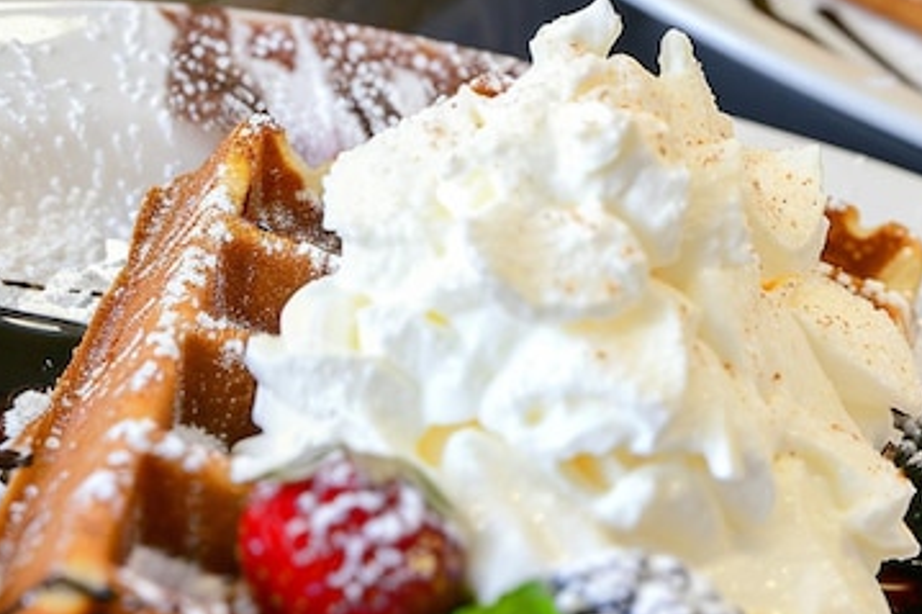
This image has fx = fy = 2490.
Q1. Which is farther from the spot the photo was taken from, the point at <889, 132> or the whipped cream swirl at <609, 350>?
A1. the point at <889, 132>

Q2. Which is farther from the spot the photo was taken from, the red strawberry at <350, 553> or the point at <651, 6>?
A2. the point at <651, 6>

Q3. how far away is the point at <638, 332> from the camera in this shot
A3. approximately 284 millimeters

Q4. please estimate depth for the point at <371, 558>
A4. approximately 260 millimeters

